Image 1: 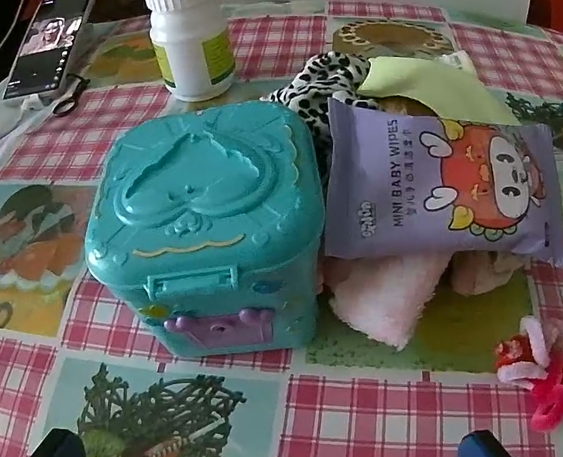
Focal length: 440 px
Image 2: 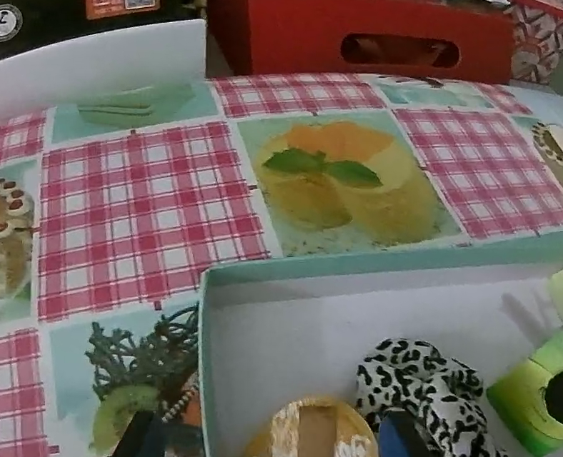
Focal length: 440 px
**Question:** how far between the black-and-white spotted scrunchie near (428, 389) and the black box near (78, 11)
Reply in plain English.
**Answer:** Between the black-and-white spotted scrunchie near (428, 389) and the black box near (78, 11), the distance is 0.346 metres.

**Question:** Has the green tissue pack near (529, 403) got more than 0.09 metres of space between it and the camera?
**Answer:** yes

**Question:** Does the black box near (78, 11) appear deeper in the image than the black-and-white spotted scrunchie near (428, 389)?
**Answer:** yes

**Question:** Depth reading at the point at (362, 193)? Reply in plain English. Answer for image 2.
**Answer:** The z-distance from the camera to the point at (362, 193) is 0.265 metres.

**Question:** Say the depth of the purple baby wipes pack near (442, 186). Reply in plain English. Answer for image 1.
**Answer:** The purple baby wipes pack near (442, 186) lies at roughly 0.153 metres from the camera.

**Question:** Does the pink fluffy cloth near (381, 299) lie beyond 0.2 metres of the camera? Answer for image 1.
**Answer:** no

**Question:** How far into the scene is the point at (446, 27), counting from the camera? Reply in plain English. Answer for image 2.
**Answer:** Measured from the camera, the point at (446, 27) is 0.432 metres away.

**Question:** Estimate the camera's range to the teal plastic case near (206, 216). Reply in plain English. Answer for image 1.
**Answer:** From where the picture was taken, the teal plastic case near (206, 216) is about 0.135 metres away.

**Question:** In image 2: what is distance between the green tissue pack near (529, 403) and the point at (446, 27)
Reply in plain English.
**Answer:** Measured in 3D, the distance from the green tissue pack near (529, 403) to the point at (446, 27) is 0.412 metres.

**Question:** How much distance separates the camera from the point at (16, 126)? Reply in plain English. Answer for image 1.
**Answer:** The point at (16, 126) appears at a camera distance of 0.362 metres.

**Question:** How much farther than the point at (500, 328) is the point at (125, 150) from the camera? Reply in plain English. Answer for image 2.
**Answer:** The camera's distance to the point at (125, 150) is greater than its distance to the point at (500, 328) by 0.050 metres.

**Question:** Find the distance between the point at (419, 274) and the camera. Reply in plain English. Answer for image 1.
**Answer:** Measured from the camera, the point at (419, 274) is 0.160 metres away.

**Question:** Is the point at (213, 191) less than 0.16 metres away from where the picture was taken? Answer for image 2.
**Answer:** no

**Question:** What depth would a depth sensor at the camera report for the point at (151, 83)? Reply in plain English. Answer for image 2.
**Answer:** The point at (151, 83) is at a depth of 0.342 metres.

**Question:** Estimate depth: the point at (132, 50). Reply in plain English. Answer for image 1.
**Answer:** Judging by eye, the point at (132, 50) is 0.421 metres from the camera.

